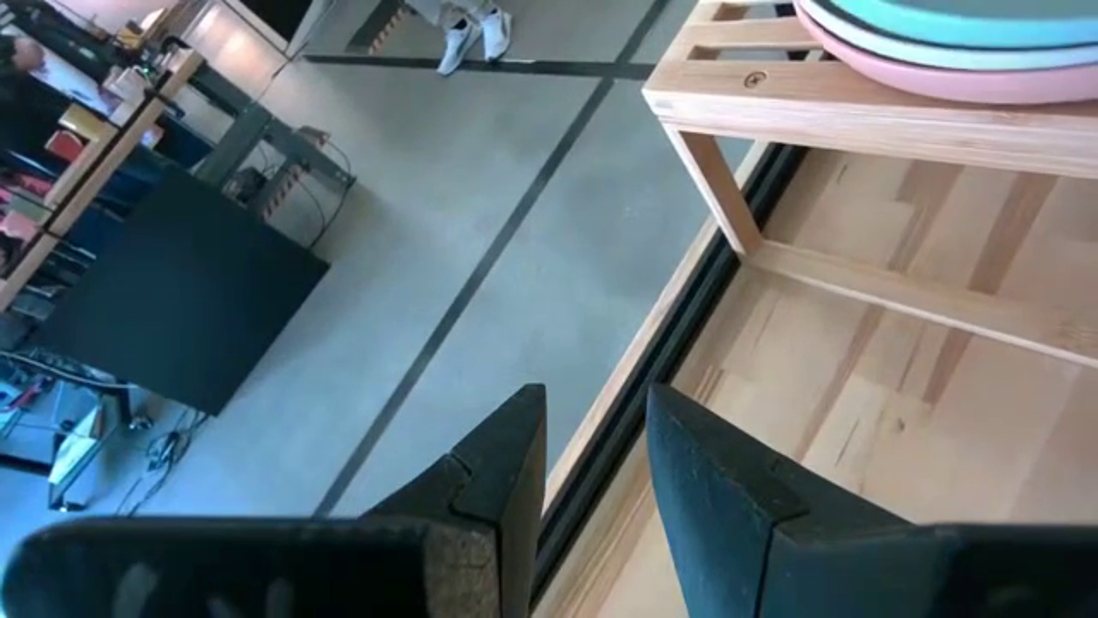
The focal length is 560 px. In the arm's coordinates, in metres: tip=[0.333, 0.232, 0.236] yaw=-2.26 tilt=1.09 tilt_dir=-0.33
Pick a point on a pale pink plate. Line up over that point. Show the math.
Pale pink plate: pixel (1066, 84)
Where the gripper would land: (842, 592)
Error right in the image ~ 0.118 m
Error up in the image ~ 0.094 m
Image right, in the arm's axes = (cos(yaw), sin(yaw)) = (cos(-2.26), sin(-2.26)) = (-0.636, -0.772)
Image up, in the arm's axes = (-sin(yaw), cos(yaw)) = (0.772, -0.636)
Move = error right * image right + error up * image up = 0.118 * (-0.636, -0.772) + 0.094 * (0.772, -0.636) = (-0.002, -0.151) m
New position = tip + move = (0.333, 0.232) + (-0.002, -0.151) = (0.331, 0.081) m
Distance to move = sqrt((-0.002)**2 + (-0.151)**2) = 0.151 m
Lined up before the move (within 0.02 m)? 0.151 >= 0.02, so no
